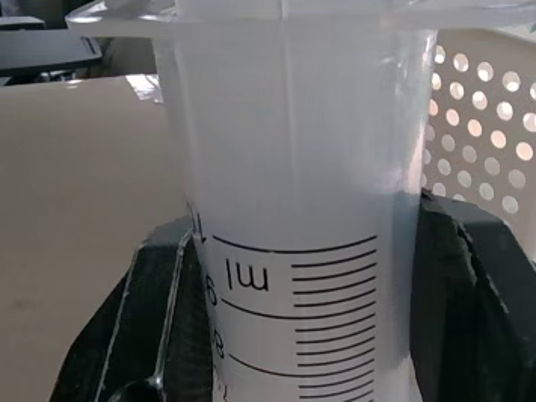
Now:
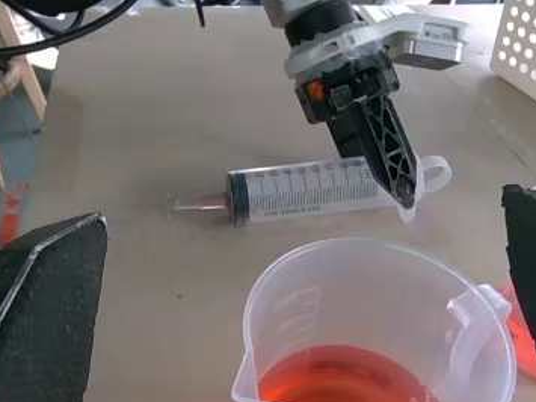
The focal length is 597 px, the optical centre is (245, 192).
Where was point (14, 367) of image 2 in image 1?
on the gripper
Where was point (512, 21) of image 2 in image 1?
hidden
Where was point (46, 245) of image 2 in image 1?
on the gripper
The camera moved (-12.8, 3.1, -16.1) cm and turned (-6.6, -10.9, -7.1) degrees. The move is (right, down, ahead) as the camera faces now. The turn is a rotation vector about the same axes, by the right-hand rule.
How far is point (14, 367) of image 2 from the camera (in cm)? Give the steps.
Same point in image 1: it moves with the camera, so can't triangulate
Estimated depth ≈ 6.6 cm
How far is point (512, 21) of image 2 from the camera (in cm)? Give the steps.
Same point in image 1: hidden, so can't triangulate
Estimated depth ≈ 53.3 cm
